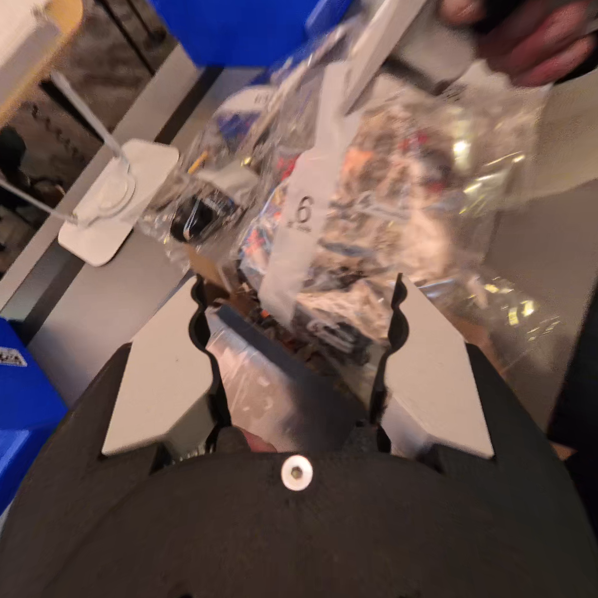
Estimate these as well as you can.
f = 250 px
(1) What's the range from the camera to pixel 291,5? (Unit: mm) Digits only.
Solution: 319
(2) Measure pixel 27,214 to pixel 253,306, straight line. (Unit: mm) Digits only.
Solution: 2577
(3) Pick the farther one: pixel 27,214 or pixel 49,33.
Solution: pixel 27,214
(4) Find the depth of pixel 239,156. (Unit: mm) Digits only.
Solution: 303
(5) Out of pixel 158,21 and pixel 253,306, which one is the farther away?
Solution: pixel 158,21
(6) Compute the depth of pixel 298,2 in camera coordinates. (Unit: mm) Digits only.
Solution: 313
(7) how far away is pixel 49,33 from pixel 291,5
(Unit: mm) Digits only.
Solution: 280
